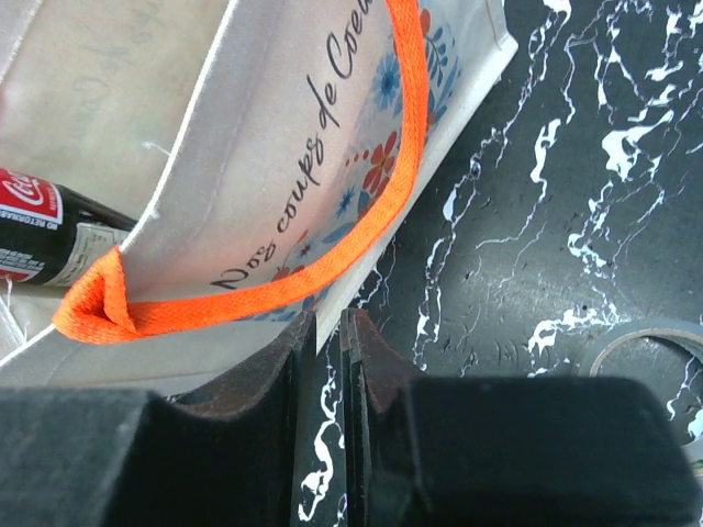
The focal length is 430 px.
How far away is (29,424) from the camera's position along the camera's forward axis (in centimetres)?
3.1

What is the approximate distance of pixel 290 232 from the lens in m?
0.21

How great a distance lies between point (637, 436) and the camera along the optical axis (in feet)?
0.10

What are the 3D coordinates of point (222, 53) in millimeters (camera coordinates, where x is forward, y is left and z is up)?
(144, 44, 72)

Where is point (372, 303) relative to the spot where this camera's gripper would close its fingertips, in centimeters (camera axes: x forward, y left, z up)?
(22.3, -2.6, -1.4)

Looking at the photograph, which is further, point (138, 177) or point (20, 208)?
point (138, 177)

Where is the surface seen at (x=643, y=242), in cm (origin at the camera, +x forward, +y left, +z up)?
(30.3, -20.6, 1.8)

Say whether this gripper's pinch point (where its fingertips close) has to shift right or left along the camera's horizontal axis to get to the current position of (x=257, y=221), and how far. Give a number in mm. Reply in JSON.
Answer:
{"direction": "left", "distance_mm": 33}

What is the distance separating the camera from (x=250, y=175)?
17.3cm

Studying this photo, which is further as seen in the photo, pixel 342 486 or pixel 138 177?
pixel 342 486

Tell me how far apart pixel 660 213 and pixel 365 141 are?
0.22 m

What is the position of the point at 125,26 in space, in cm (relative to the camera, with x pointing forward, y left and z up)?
(26.9, 14.3, 15.2)

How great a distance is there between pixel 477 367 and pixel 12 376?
28.5cm

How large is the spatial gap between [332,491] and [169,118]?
325 millimetres

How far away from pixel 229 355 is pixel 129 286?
128 millimetres

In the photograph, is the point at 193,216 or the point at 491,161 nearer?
the point at 193,216

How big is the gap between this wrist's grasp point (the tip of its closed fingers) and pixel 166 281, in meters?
0.07

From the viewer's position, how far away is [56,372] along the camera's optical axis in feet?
0.55

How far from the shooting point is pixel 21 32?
0.758ft

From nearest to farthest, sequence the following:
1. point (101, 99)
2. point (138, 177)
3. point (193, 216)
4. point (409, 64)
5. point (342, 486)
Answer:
1. point (193, 216)
2. point (409, 64)
3. point (101, 99)
4. point (138, 177)
5. point (342, 486)

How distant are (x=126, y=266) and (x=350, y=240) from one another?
10.7 centimetres

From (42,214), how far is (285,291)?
0.14m

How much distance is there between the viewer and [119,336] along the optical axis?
0.15m

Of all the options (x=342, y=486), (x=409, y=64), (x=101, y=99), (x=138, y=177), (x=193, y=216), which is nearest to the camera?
(x=193, y=216)

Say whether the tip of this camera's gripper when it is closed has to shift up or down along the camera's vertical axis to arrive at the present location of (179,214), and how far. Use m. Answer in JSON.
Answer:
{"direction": "up", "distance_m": 0.035}

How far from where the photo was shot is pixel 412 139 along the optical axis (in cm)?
21.8

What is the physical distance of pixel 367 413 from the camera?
0.265 feet
